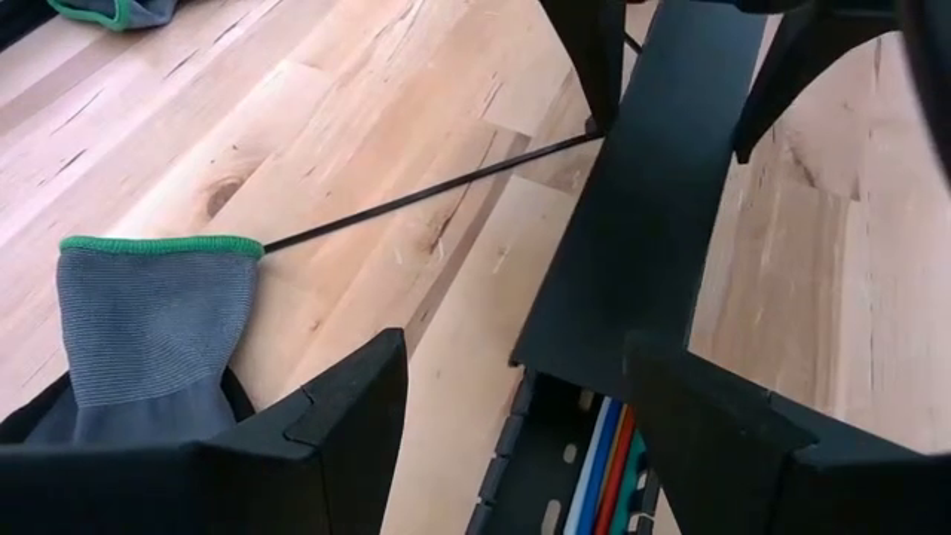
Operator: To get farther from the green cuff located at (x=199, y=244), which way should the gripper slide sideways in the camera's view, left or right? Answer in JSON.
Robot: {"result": "right"}
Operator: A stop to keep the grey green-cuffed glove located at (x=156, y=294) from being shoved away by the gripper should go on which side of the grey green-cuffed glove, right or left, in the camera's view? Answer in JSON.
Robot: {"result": "left"}
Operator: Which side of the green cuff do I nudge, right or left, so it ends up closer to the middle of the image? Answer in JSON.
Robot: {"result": "left"}
